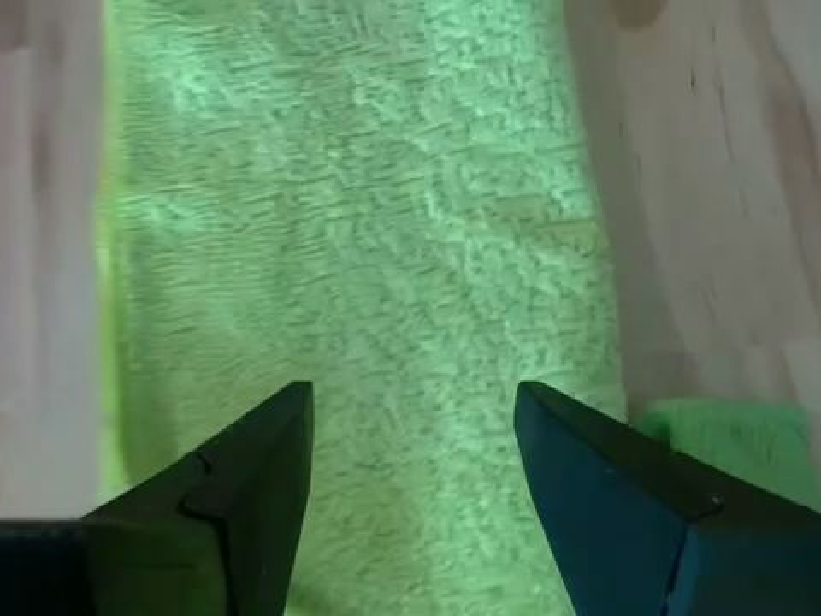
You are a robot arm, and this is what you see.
Q: Tell me which way, left or right, the TCP should go for the green cloth located at x=353, y=236.
A: left
Q: How far ahead, along the approach direction, is the green cloth located at x=353, y=236 from the gripper fingers?
A: 0.057 meters
